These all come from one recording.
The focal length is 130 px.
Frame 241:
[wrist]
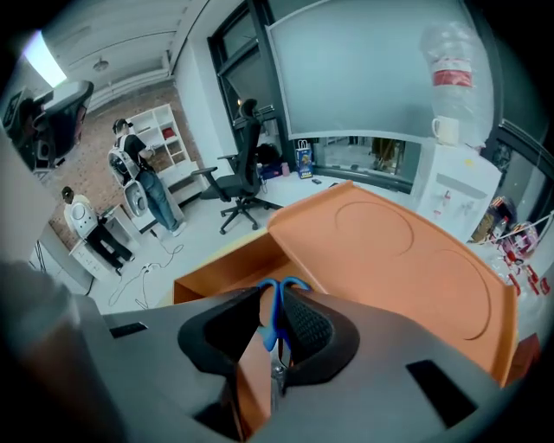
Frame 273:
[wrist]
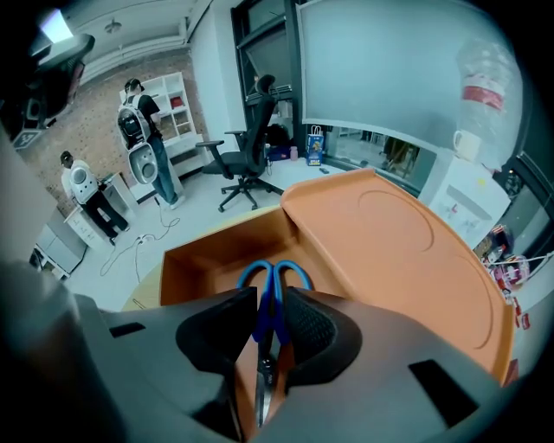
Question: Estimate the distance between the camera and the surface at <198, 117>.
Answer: 1.88 m

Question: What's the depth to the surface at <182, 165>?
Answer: 2.14 m

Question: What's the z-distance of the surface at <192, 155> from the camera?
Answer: 2.19 m

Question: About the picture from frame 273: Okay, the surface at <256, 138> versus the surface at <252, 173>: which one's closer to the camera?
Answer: the surface at <256, 138>

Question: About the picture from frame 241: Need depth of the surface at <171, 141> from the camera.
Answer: 1.70 m

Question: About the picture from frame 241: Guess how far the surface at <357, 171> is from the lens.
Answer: 1.09 m

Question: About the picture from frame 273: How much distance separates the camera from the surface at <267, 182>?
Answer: 1.58 m

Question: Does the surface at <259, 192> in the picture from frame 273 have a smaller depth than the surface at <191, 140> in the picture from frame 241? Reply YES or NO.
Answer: YES

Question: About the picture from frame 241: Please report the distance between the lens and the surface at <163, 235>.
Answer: 1.73 m

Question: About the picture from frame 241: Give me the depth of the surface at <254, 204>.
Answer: 1.60 m

